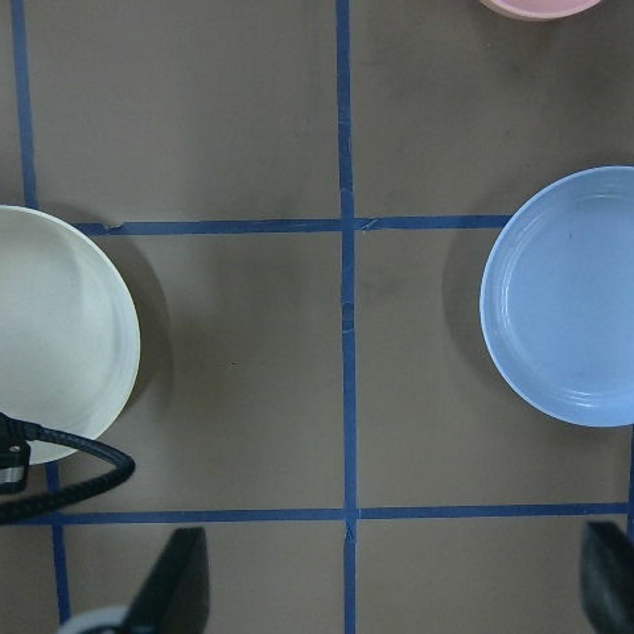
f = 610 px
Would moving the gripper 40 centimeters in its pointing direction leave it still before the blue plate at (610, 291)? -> No.
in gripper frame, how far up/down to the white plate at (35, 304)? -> Up 3 centimeters.
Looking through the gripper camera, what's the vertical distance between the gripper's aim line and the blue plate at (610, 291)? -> Up 4 centimeters.
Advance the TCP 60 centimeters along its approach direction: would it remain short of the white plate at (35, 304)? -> No.
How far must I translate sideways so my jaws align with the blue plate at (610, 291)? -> Right 20 centimeters.
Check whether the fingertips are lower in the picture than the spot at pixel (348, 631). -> No.
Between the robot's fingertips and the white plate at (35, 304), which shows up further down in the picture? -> The robot's fingertips.
